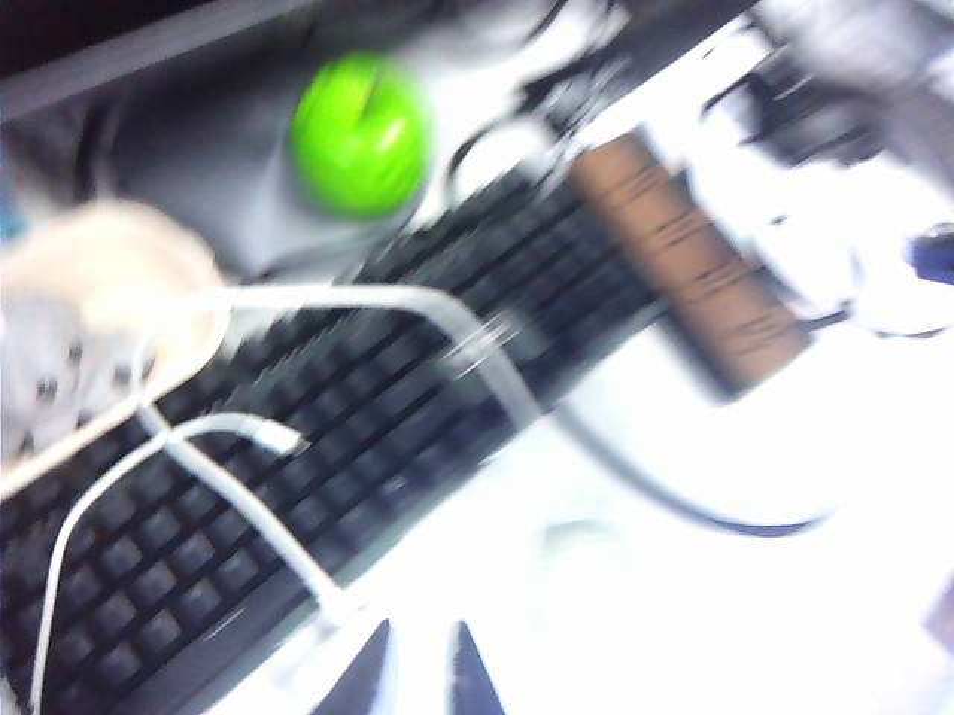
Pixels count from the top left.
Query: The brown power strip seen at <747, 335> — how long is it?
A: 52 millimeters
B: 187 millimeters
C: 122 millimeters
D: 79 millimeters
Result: B
